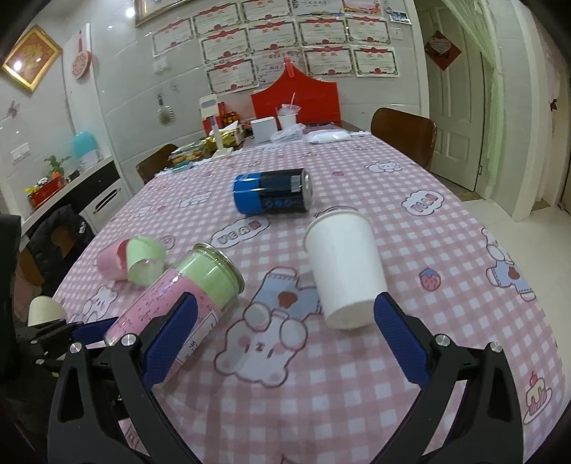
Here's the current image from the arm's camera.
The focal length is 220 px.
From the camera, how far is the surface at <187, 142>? The distance from the camera to the surface at <187, 142> comes out to 1.183 m.
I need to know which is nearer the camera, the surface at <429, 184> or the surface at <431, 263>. The nearer to the camera, of the surface at <429, 184> and the surface at <431, 263>, is the surface at <431, 263>.
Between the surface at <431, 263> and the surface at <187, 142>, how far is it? The vector from the surface at <187, 142> to the surface at <431, 263> has a length of 1.372 m.
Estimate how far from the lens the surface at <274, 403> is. From where the picture was taken, the surface at <274, 403> is about 0.132 m away.
